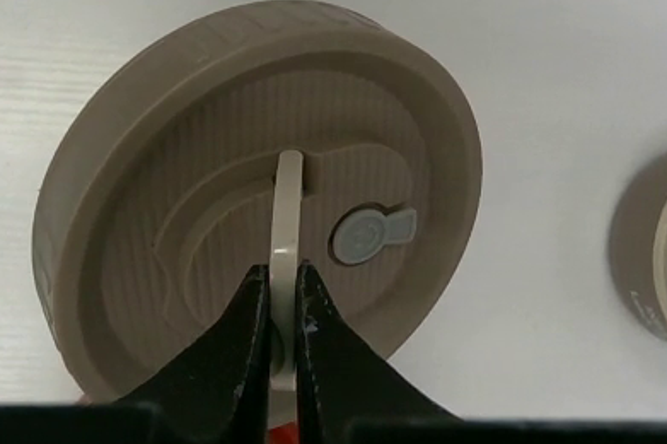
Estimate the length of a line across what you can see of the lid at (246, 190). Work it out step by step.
True span: about 10.8 cm
Edges: (35, 224), (480, 154)
Apparent span = sqrt((480 - 35)^2 + (224 - 154)^2) = 450 px
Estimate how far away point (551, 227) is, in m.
0.36
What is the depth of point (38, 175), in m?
0.30
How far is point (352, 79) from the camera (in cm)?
15.0
